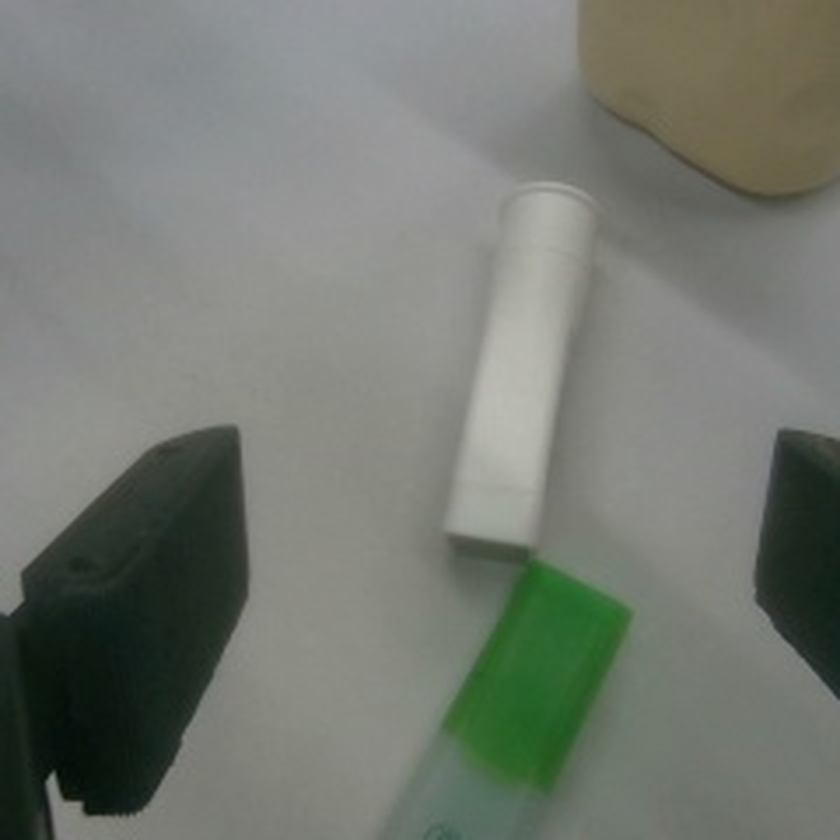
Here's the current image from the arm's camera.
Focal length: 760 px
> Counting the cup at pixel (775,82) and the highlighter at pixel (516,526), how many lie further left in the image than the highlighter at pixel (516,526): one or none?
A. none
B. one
A
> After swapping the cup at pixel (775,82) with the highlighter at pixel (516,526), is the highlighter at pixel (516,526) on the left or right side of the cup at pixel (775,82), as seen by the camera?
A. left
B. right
B
